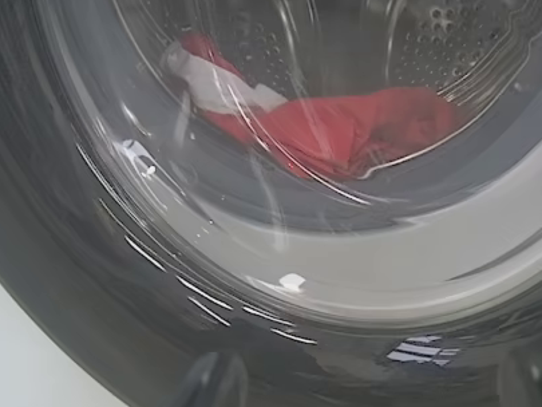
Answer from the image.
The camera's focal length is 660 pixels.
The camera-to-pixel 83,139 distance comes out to 16.3 inches.
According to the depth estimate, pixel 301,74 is 19.2 inches from the camera.
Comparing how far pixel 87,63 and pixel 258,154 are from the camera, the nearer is pixel 87,63.
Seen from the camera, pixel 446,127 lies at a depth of 18.5 inches.
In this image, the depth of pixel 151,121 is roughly 18.1 inches.
